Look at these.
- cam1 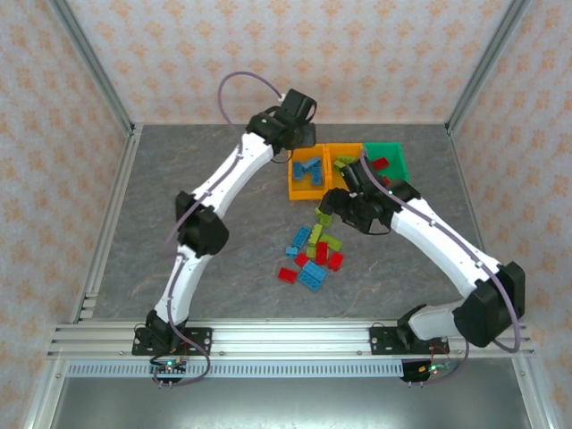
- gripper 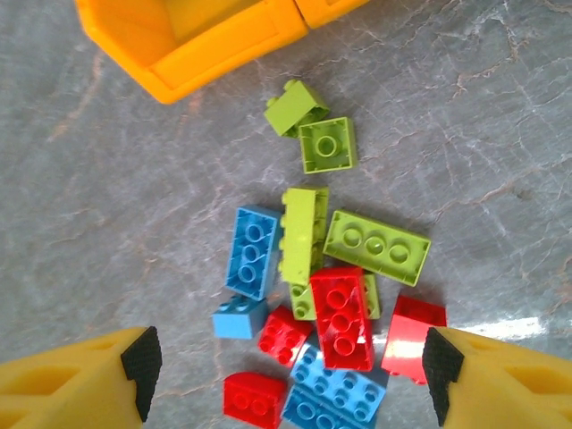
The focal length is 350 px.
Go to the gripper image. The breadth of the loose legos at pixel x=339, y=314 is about 0.03 metres.
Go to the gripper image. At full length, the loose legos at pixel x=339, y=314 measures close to 0.07 metres.
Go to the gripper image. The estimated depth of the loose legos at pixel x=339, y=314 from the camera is 0.23 metres.
